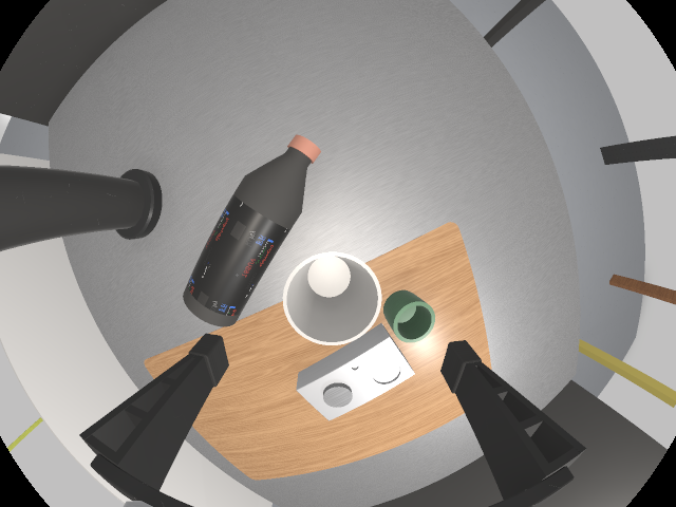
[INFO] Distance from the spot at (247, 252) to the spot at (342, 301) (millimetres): 108
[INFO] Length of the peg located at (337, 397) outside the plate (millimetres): 8
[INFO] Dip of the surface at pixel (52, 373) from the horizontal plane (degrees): 90
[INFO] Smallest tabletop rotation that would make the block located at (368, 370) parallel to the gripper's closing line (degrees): 35
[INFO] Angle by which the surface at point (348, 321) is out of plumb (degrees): 8
